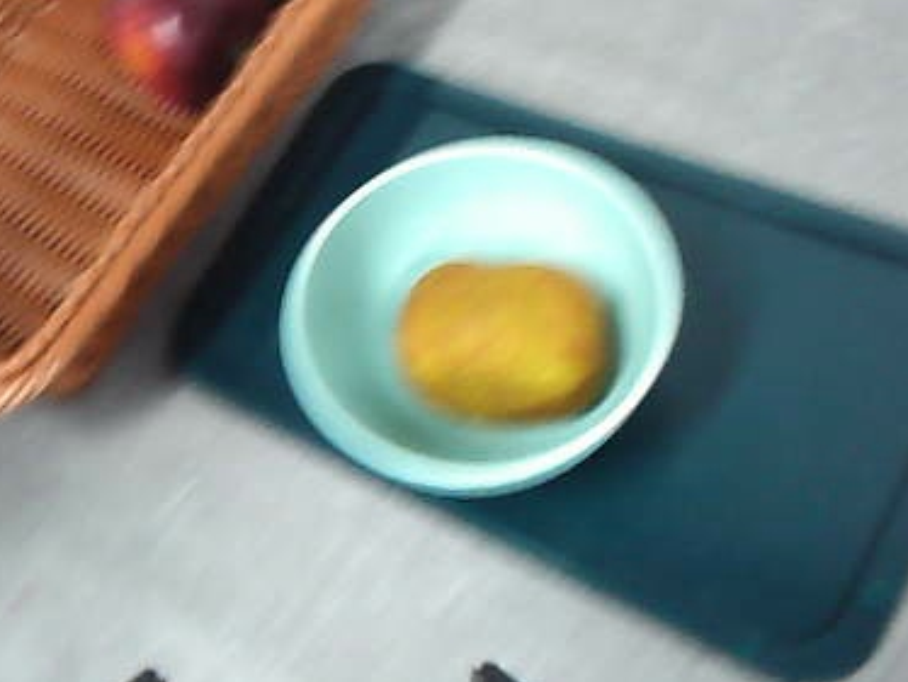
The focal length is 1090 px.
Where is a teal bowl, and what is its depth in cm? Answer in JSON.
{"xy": [501, 200], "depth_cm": 37.4}
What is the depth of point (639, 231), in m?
0.336
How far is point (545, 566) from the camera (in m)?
0.366
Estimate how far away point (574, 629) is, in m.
0.356
